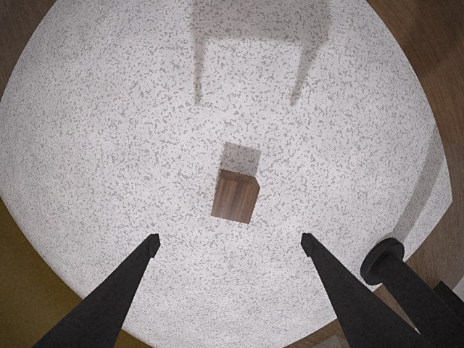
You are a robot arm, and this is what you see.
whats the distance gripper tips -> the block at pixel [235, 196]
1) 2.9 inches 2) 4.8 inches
1
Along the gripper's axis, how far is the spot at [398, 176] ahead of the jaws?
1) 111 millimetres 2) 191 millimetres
1
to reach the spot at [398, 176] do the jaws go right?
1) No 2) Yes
2
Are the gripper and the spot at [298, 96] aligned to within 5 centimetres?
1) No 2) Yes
1
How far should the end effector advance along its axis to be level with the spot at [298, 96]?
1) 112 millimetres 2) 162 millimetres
1
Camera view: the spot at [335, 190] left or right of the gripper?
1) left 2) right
2
